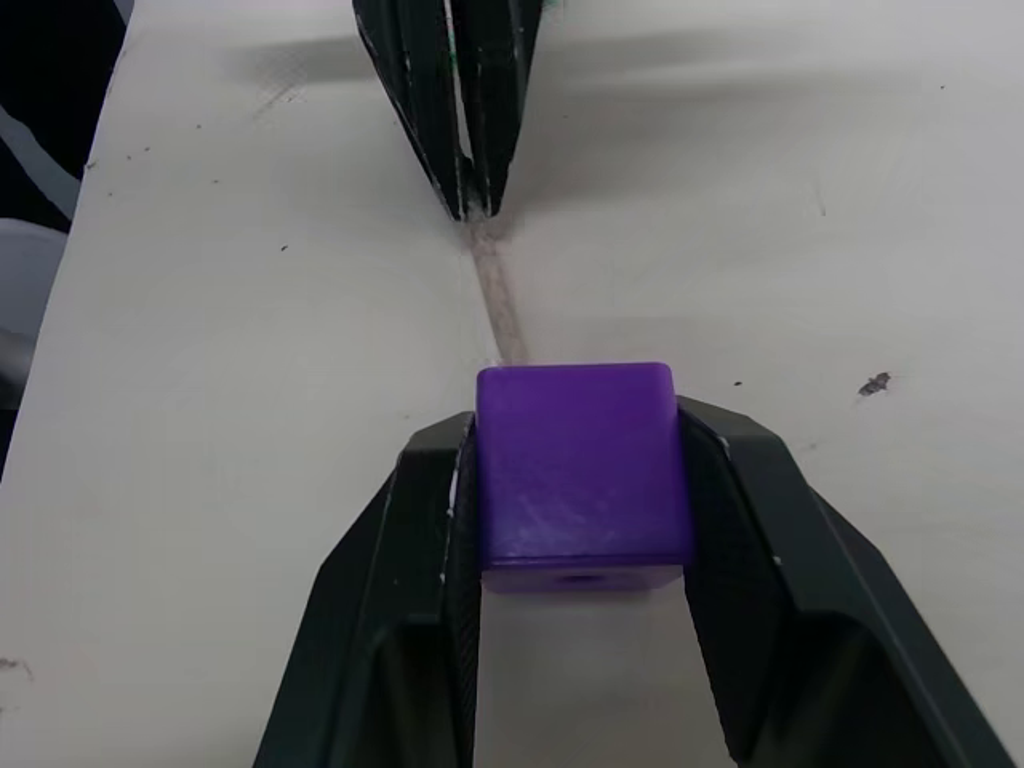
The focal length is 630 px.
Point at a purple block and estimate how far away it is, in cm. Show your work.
Location: (580, 466)
Edges: (479, 470), (682, 463)
Apparent size = √((682 - 479)² + (470 - 463)²) = 203 px
Physical size ≈ 2.7 cm
Depth = focal length · physical size / apparent size = 630 · 2.7 / 203 = 8.4 cm
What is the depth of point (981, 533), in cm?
10.5
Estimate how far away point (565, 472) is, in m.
0.082
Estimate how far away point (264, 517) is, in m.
0.110
